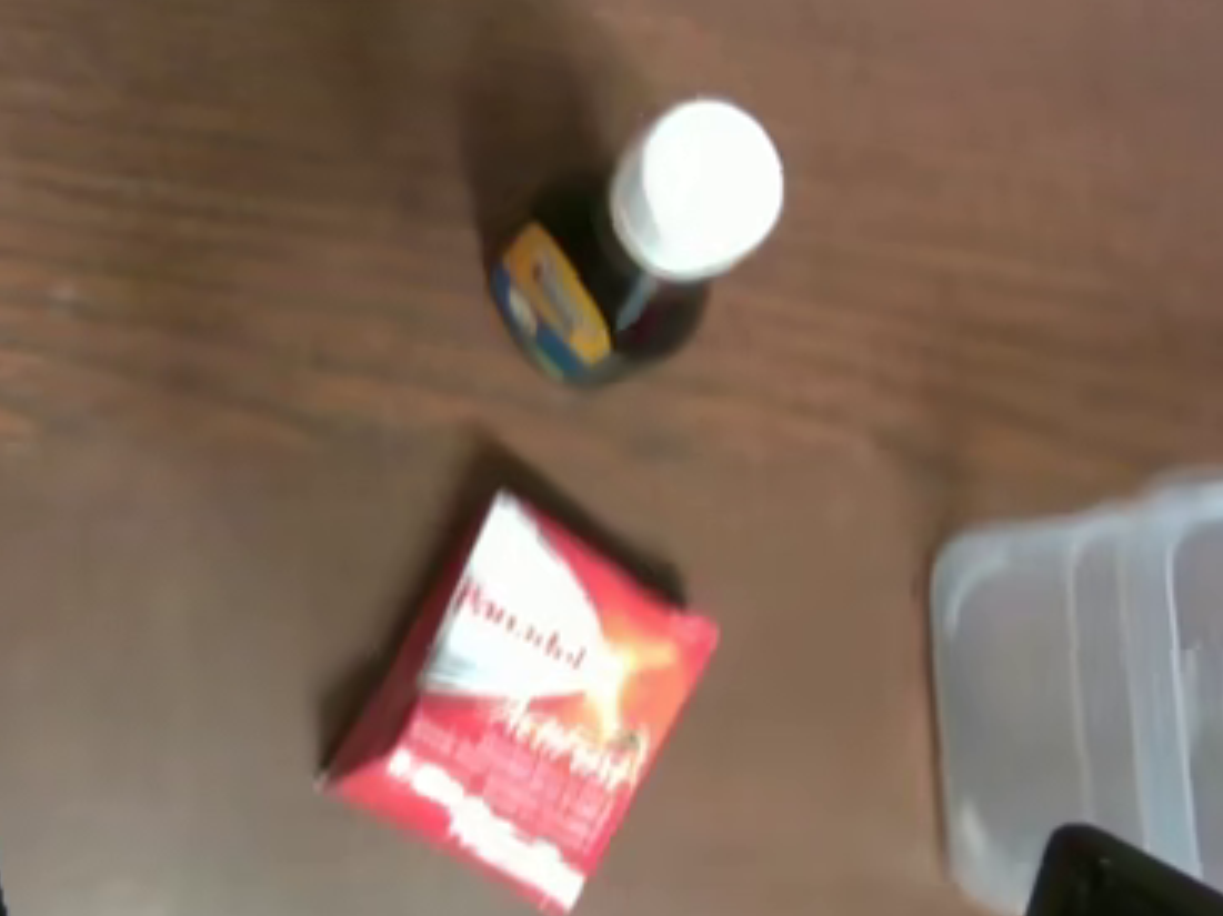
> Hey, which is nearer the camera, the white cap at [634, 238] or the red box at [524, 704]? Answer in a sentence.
The white cap at [634, 238] and the red box at [524, 704] differ in depth, and the closer of them is the white cap.
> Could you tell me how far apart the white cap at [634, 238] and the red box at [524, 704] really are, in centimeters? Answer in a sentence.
Taking depth into account, the white cap at [634, 238] and the red box at [524, 704] are 11.7 centimeters apart.
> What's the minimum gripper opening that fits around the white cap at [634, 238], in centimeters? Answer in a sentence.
The white cap at [634, 238] measures 3.4 centimeters across.
